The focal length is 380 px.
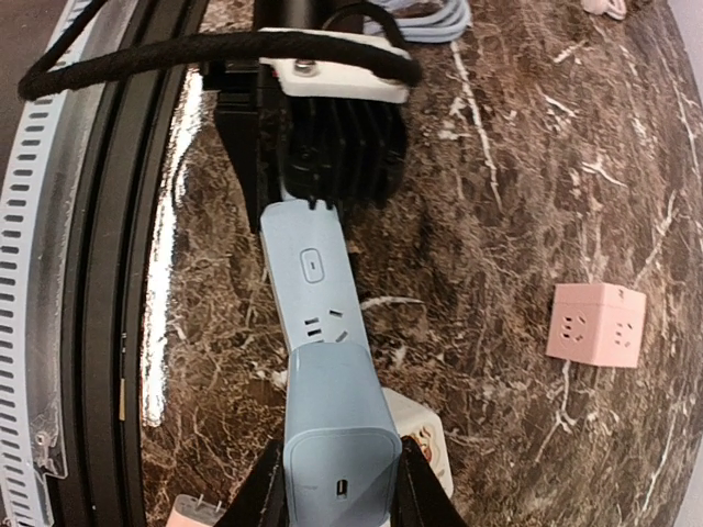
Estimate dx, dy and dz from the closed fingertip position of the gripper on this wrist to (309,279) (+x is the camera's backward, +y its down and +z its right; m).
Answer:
(-0.110, -0.044, -0.018)

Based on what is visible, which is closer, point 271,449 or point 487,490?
point 271,449

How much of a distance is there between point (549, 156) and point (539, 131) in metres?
0.02

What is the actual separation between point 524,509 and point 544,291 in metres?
0.20

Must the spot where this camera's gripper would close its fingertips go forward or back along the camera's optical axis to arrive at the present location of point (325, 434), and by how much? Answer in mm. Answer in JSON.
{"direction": "back", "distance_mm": 18}

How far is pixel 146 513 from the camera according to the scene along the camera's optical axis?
0.658ft

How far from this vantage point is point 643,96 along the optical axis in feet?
1.08

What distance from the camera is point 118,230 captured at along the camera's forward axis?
0.21m

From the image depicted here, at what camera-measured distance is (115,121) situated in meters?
0.21

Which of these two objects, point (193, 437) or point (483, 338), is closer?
point (193, 437)

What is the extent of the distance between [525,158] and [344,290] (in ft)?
0.64

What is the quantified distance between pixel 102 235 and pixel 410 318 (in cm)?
21.0

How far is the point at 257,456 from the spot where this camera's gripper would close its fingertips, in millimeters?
157

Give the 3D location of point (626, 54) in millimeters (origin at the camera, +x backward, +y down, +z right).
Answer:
(-332, -268, 364)

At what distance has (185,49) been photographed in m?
0.08

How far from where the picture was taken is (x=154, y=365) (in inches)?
8.32

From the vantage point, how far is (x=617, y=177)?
0.30m

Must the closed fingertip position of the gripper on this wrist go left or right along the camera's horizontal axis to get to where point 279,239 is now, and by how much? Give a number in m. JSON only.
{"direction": "left", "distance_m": 0.034}

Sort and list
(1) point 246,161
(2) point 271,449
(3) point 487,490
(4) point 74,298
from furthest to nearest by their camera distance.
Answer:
(3) point 487,490
(4) point 74,298
(1) point 246,161
(2) point 271,449

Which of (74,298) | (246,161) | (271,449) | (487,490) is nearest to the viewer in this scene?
(271,449)

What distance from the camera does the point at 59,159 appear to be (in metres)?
0.20

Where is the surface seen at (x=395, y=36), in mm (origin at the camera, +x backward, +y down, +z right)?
(-125, -87, 21)

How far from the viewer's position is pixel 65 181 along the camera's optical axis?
20.1cm

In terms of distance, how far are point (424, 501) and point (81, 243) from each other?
240 mm

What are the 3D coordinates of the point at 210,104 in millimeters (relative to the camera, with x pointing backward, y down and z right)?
(-228, -107, -88)

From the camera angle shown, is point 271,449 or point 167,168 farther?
point 167,168

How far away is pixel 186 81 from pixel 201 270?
13.1cm
